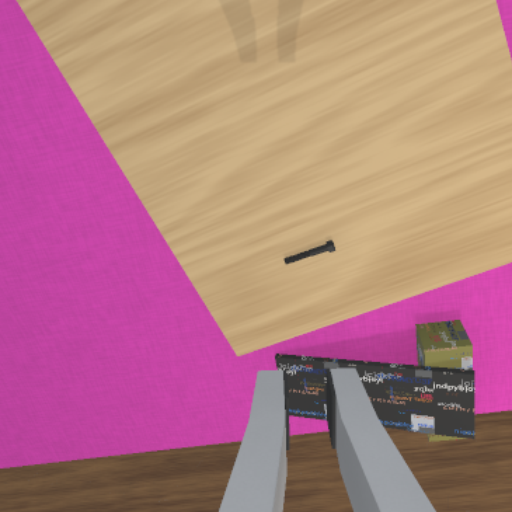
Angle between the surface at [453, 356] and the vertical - 90°
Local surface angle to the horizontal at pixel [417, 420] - 15°
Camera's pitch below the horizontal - 60°
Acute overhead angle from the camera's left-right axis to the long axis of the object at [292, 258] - 23°
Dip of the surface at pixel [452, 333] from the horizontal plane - 90°
